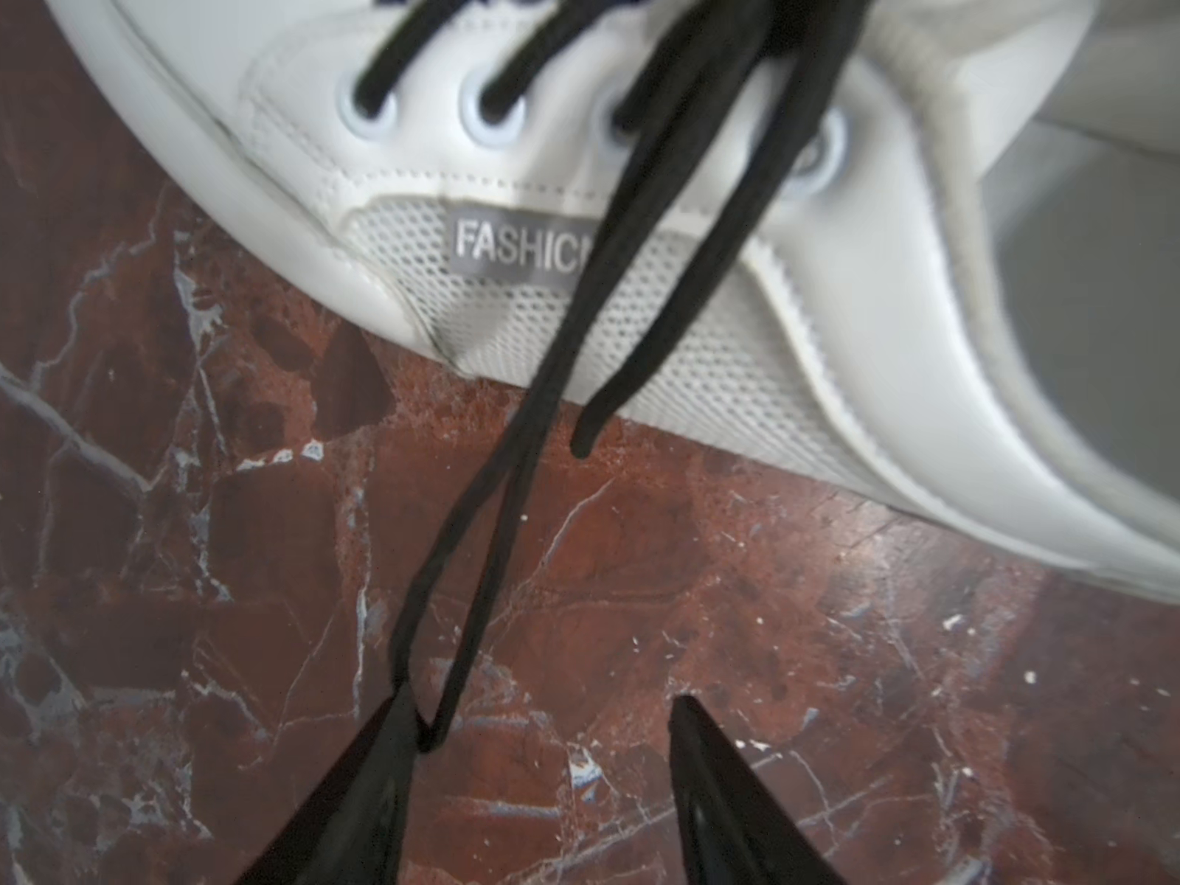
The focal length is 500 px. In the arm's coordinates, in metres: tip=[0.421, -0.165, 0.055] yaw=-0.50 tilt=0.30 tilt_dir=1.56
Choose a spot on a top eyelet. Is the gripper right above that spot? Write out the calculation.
Top eyelet: pixel (488, 133)
Going straight down, the gripper lands at: (562, 594)
Error right in the image ≈ -0.006 m
Error up in the image ≈ 0.095 m
Image right, in the arm's axes = (cos(yaw), sin(yaw)) = (cos(-0.50), sin(-0.50)) = (0.878, -0.479)
Image up, in the arm's axes = (-sin(yaw), cos(yaw)) = (0.479, 0.878)
Move = error right × image right + error up × image up = -0.006 × (0.878, -0.479) + 0.095 × (0.479, 0.878) = (0.040, 0.086) m
Goal = tip + move = (0.421, -0.165) + (0.040, 0.086) = (0.461, -0.079) m
Distance to move = √(0.040² + 0.086²) = 0.095 m
Lined up (within 0.02 m)? 0.095 ≥ 0.02, so no
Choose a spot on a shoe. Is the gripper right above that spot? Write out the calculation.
Shoe: pixel (970, 333)
Going straight down, the gripper lands at: (562, 594)
Error right in the image ≈ 0.050 m
Error up in the image ≈ 0.069 m
Image right, in the arm's axes = (cos(yaw), sin(yaw)) = (cos(-0.50), sin(-0.50)) = (0.878, -0.479)
Image up, in the arm's axes = (-sin(yaw), cos(yaw)) = (0.479, 0.878)
Move = error right × image right + error up × image up = 0.050 × (0.878, -0.479) + 0.069 × (0.479, 0.878) = (0.077, 0.037) m
Goal = tip + move = (0.421, -0.165) + (0.077, 0.037) = (0.498, -0.128) m
Distance to move = √(0.077² + 0.037²) = 0.085 m
Lined up (within 0.02 m)? 0.085 ≥ 0.02, so no
